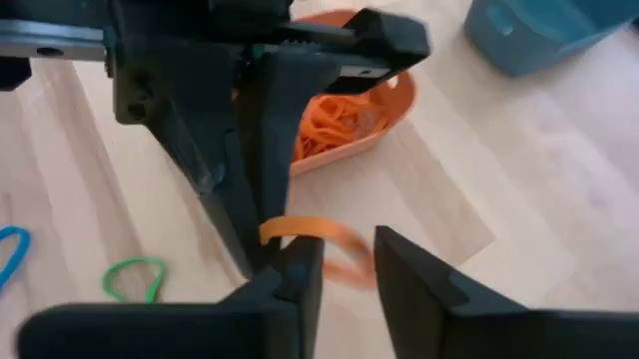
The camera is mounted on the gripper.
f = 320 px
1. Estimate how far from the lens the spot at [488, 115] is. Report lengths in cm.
29.5
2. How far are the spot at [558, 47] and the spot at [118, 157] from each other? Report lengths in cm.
37.1
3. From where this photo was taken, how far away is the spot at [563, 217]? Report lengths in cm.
26.3
